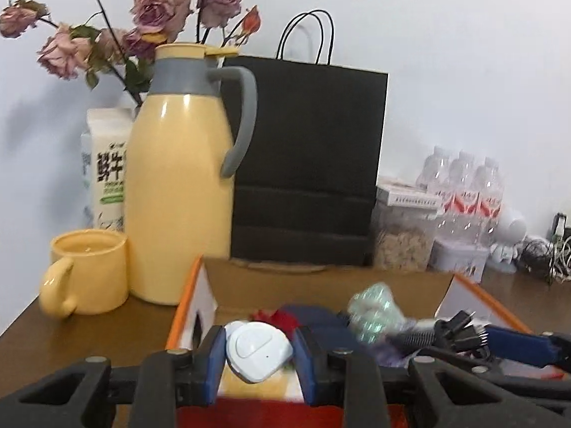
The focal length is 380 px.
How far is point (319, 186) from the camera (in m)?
0.562
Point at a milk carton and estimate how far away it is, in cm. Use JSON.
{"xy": [106, 135], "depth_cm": 46.2}
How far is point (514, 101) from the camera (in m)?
0.630
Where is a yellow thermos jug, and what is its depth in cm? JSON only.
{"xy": [183, 158], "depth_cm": 39.8}
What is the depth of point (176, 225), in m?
0.418
